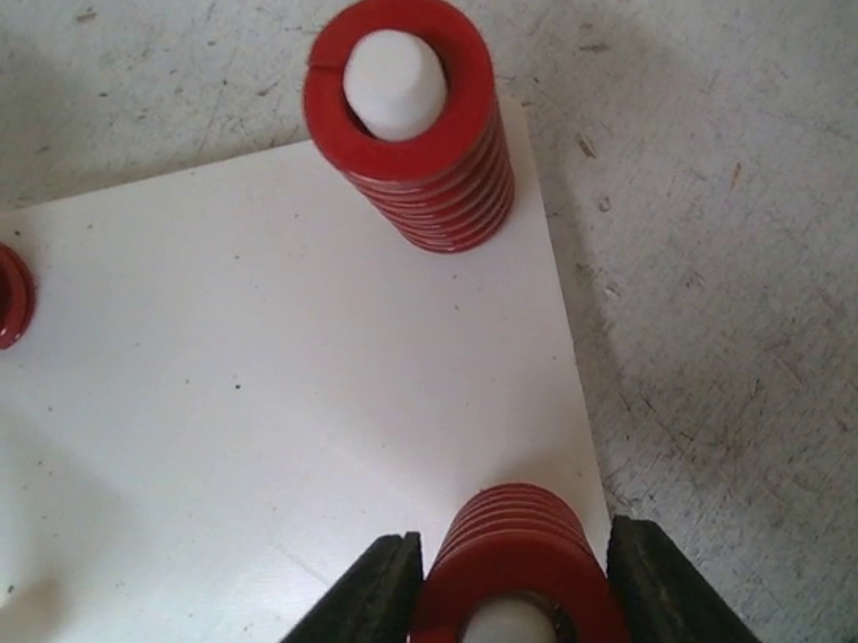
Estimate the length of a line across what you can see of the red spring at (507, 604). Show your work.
Physical size ≈ 2.8 cm
Opposite edges: (418, 604), (615, 604)
Size in the image = 615 - 418 = 197 px
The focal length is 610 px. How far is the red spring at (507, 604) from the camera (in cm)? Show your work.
Distance = focal length · physical size / size in the image = 610 · 2.8 / 197 = 8.7 cm
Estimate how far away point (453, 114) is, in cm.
8.9
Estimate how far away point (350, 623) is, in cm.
6.5
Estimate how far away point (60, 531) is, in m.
0.148
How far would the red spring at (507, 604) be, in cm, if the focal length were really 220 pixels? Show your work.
Distance = focal length · physical size / size in the image = 220 · 2.8 / 197 = 3.1 cm
